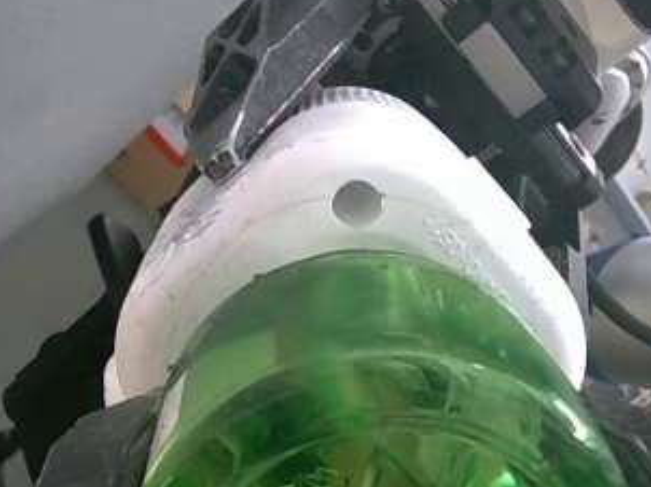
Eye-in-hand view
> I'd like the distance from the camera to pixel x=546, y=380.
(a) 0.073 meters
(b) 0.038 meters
a
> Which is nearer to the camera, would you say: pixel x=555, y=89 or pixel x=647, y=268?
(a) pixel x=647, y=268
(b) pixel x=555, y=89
b
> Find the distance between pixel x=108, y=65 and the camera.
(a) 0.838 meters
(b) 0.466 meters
a
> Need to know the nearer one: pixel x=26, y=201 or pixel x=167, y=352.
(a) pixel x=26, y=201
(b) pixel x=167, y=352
b
